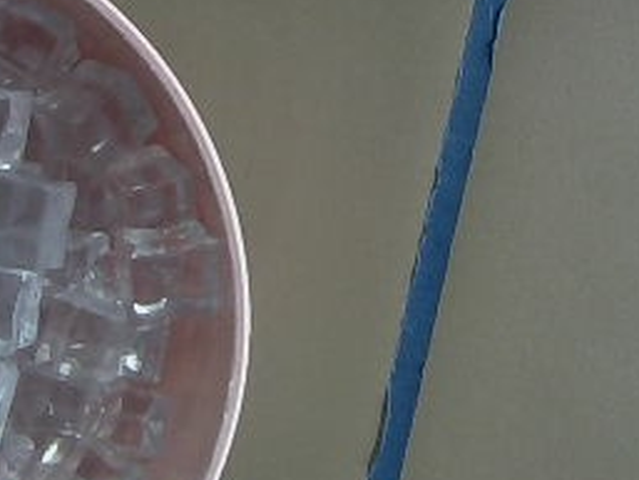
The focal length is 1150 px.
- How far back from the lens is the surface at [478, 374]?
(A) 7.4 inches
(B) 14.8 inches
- B
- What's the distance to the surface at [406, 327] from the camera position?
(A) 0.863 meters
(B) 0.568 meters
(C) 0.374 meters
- C
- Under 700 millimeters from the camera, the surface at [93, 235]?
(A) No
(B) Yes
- B
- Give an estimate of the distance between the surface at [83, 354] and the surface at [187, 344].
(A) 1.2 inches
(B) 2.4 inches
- A
